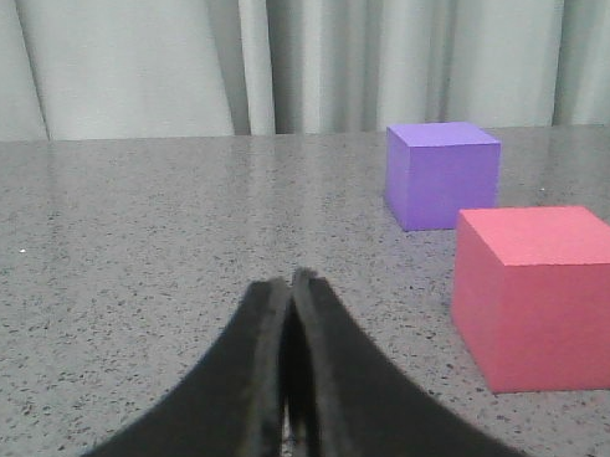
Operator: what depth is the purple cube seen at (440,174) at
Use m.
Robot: Roughly 0.400 m from the viewpoint.
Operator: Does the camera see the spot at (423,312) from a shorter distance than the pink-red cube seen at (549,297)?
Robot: nope
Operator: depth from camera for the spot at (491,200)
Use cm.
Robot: It's 41.2 cm away.
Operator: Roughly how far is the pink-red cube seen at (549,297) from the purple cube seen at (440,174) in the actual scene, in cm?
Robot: ~16.6 cm
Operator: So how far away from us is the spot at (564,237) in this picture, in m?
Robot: It's 0.263 m away.
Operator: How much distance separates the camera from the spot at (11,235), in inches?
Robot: I'd say 16.3 in.
